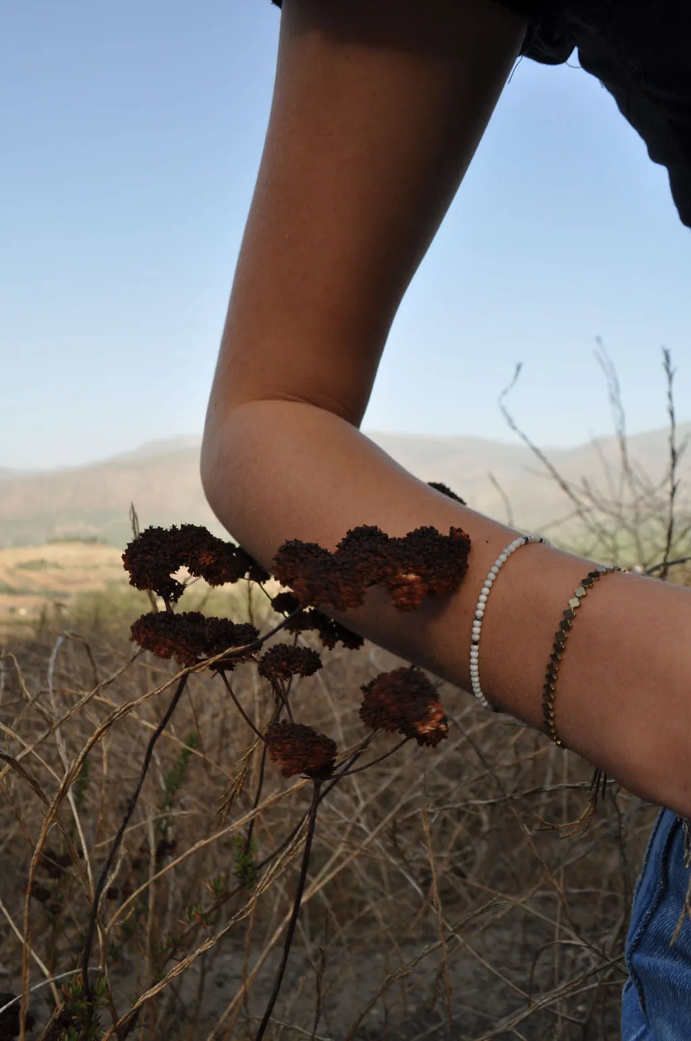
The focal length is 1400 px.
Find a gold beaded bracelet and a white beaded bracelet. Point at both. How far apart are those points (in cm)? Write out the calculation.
Gold beaded bracelet: at (559, 649), depth ≈ 50.5 cm
White beaded bracelet: at (481, 612), depth ≈ 52.2 cm
Offset across the image ≈ 2.9 cm
Depth offset = 52.2 - 50.5 = 1.7 cm
Straight-line distance = √(offset across the image² + depth offset²) = √(2.9² + 1.7²) = 3.4 cm
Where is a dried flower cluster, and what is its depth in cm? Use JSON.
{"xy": [374, 566], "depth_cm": 48.8}
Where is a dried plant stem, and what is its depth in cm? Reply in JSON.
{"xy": [119, 839], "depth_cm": 53.3}
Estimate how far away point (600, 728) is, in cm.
50.0
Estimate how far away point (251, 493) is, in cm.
58.9
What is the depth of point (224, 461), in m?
0.611
